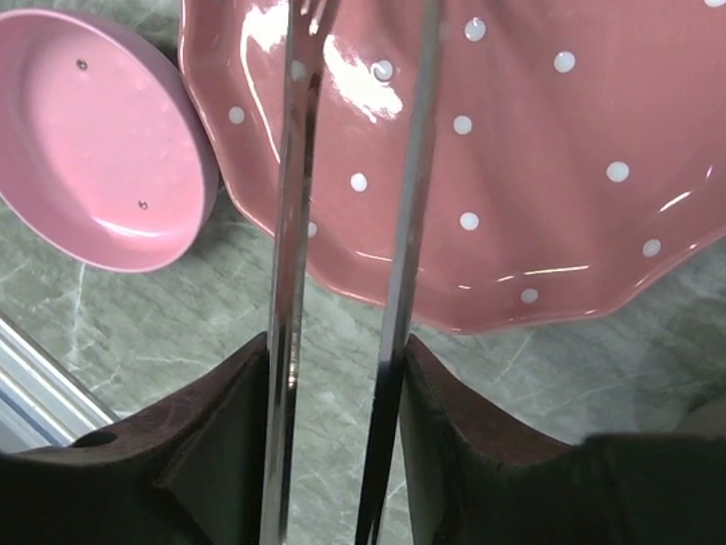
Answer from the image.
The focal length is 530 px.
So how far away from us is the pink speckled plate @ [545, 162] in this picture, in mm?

174 mm.

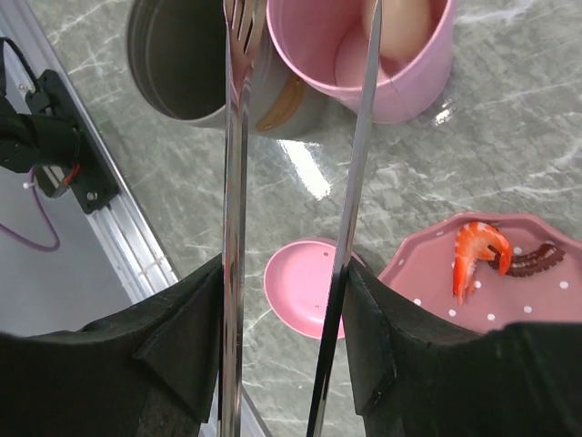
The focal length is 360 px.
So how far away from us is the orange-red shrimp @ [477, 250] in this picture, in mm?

302 mm.

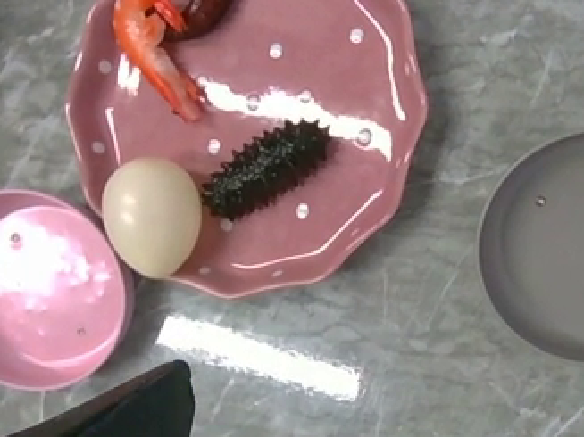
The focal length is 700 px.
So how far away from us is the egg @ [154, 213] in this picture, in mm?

363 mm.

